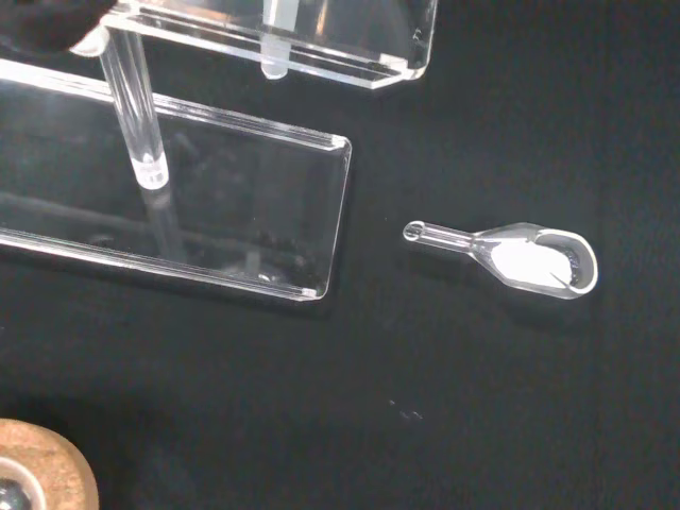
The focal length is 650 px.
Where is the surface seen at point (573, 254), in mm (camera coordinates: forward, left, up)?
(353, -125, 1)

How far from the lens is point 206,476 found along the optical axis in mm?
300

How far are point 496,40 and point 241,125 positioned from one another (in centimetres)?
17.3

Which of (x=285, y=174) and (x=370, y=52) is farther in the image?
(x=285, y=174)

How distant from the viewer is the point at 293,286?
1.105ft

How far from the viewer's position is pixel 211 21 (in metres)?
0.166

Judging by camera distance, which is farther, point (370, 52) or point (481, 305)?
point (481, 305)

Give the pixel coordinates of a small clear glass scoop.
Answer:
[527,259]

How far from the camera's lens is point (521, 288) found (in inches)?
13.80

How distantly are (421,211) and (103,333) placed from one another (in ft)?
0.583

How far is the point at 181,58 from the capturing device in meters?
0.371

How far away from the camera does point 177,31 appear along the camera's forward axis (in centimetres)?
16.8

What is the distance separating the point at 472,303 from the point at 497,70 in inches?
6.02

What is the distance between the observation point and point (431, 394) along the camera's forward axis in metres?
0.331

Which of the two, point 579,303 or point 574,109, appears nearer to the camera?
point 579,303

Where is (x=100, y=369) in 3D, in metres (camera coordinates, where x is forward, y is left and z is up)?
(0.308, 0.114, -0.053)

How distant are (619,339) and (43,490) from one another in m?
0.294

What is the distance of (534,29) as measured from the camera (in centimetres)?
42.0
